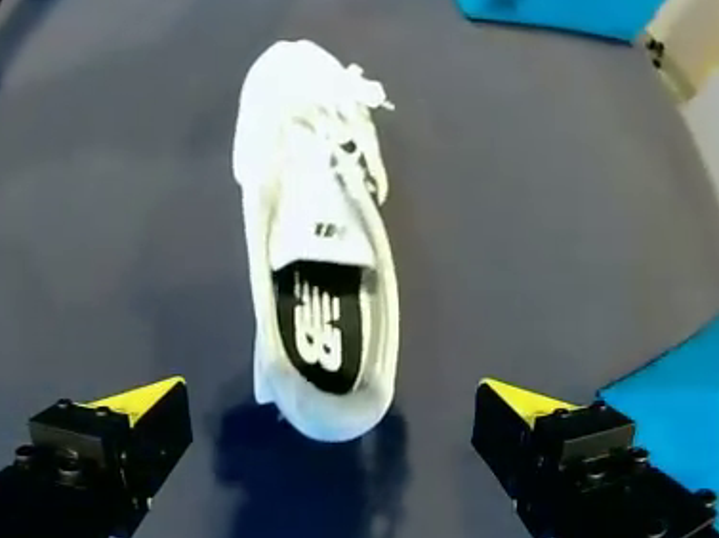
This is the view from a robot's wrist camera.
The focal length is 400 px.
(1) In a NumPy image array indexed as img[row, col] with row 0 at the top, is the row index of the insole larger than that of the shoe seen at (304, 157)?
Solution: yes
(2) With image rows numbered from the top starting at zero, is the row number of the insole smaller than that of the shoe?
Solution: no
